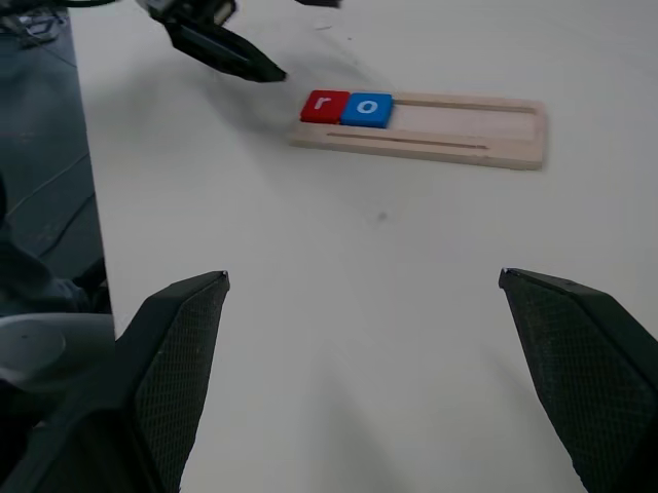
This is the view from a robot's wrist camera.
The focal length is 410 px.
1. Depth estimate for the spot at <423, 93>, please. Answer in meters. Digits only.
0.288
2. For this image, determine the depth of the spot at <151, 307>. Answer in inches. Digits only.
2.9
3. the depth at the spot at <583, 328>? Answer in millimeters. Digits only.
71
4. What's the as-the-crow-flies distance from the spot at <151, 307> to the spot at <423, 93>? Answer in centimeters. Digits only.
26.6
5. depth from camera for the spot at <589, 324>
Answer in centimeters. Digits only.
6.9
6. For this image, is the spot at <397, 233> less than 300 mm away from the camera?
Yes.
